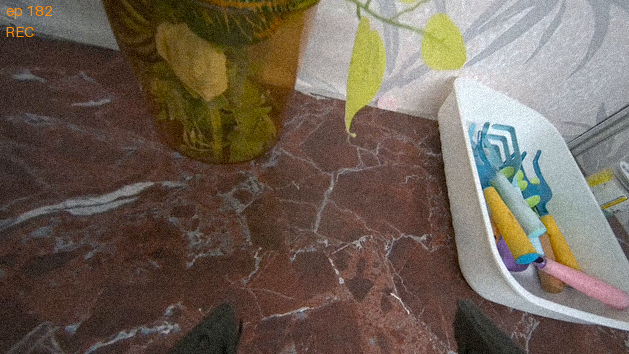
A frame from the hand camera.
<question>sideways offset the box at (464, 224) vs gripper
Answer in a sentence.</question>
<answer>Measured left/right from the fingertips, the box at (464, 224) sits 15.0 cm right.</answer>
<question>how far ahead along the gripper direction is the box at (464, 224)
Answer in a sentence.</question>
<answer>The gripper's remaining advance to be level with the box at (464, 224) is 18.3 cm.</answer>
